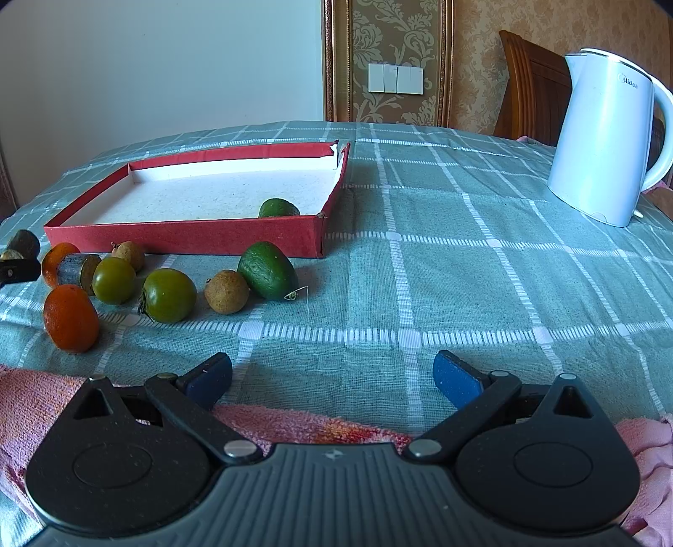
- Am I right that the spot at pixel (x=224, y=213) is closer to the camera than the spot at pixel (x=538, y=393), or not? (yes/no)
- No.
- From the camera, how far is the spot at pixel (x=535, y=92)?
- Around 790 millimeters.
- Is the spot at pixel (x=455, y=401) nearer to the camera than the oval green fruit located at (x=267, y=269), or the other way round? If it isn't there, say "N/A".
- The closer one is the spot at pixel (x=455, y=401).
- Locate the pink towel with one point. If it isn't there, say "N/A".
- (x=316, y=421)
